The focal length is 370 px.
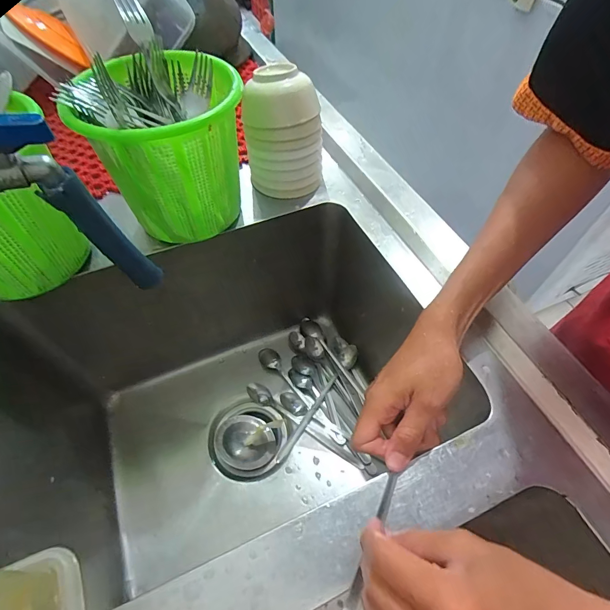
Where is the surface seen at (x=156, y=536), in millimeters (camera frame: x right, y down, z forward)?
(-186, 290, 463)

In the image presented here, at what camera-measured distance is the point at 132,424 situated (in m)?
0.54

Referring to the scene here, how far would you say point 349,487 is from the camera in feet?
1.64

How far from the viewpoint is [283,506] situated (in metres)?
0.49

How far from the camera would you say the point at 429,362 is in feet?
0.93

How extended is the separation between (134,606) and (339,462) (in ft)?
1.07

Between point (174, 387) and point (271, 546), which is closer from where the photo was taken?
point (271, 546)

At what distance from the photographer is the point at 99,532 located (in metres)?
0.44

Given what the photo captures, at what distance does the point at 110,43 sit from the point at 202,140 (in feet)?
1.73

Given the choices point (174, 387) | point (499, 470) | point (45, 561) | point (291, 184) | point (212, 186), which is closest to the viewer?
point (45, 561)

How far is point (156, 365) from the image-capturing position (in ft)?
1.86

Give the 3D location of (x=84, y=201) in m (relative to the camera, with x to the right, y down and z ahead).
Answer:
(-0.128, -0.060, 0.215)

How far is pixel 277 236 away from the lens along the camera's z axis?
1.543ft

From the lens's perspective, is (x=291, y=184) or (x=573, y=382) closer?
(x=573, y=382)

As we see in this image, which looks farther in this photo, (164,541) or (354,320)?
(354,320)

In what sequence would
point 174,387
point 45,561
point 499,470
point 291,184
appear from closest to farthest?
1. point 45,561
2. point 499,470
3. point 291,184
4. point 174,387

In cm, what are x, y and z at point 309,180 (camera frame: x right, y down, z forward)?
(0.5, -15.1, 45.2)

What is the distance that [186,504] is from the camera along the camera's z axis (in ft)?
1.61

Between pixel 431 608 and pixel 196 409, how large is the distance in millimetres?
461

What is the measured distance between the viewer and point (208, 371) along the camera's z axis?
59.4cm

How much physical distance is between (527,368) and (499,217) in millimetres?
132

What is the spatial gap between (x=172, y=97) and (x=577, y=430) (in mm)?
492

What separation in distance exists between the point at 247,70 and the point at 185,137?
429 millimetres
